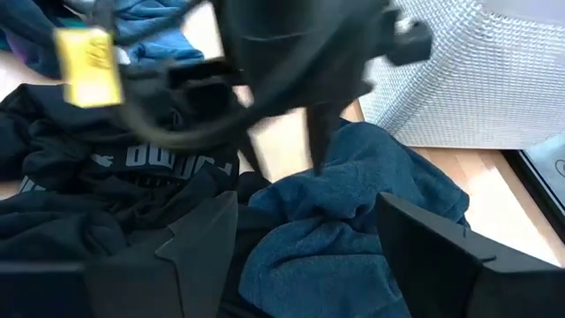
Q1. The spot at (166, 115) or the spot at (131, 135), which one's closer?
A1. the spot at (166, 115)

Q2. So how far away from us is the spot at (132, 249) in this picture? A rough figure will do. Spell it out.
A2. sixty-three millimetres

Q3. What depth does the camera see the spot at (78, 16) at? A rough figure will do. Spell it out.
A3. three hundred thirty-three millimetres

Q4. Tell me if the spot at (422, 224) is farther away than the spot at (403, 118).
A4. no

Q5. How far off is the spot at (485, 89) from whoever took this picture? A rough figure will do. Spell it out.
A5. two hundred seventy-four millimetres

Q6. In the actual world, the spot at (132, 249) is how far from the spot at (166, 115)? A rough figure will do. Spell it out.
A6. eighty-eight millimetres

